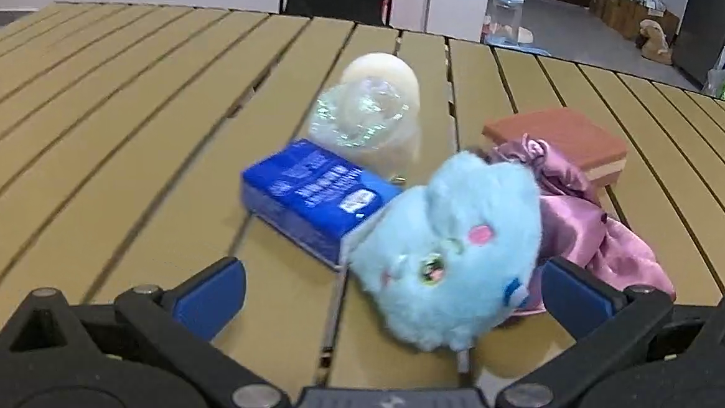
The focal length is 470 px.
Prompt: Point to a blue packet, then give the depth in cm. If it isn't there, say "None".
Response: (315, 198), 23.0 cm

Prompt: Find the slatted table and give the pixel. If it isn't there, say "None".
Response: (86, 117)

